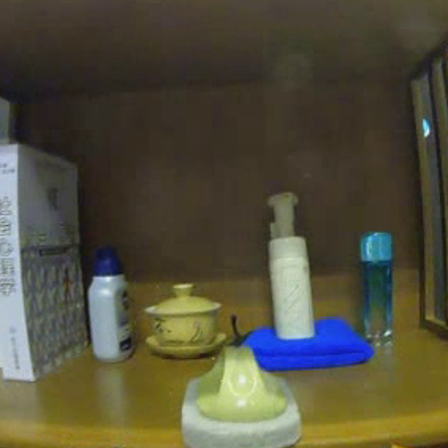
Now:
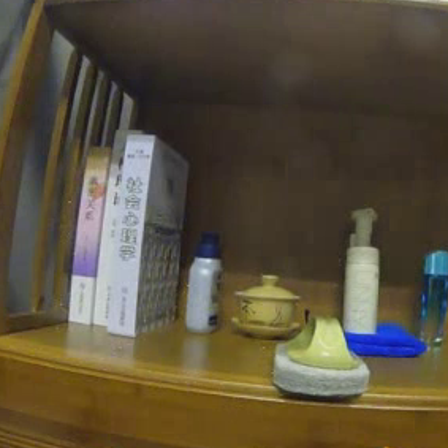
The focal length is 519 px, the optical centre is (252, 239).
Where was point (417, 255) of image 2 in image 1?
[351, 238]
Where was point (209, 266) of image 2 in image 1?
[111, 285]
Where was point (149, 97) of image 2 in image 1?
[26, 96]
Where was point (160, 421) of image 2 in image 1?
out of view
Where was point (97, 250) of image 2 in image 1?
out of view
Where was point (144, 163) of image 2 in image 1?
[10, 179]
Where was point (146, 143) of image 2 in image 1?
[9, 154]
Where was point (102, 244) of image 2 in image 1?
out of view
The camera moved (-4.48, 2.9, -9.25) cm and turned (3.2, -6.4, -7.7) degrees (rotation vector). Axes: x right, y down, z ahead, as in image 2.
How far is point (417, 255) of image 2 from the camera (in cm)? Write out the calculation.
In image 1: (351, 238)
Lens distortion: too large to triangulate
Estimated depth ≈ 71.6 cm
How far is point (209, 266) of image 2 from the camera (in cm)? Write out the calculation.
In image 1: (111, 285)
Lens distortion: too large to triangulate
Estimated depth ≈ 61.1 cm
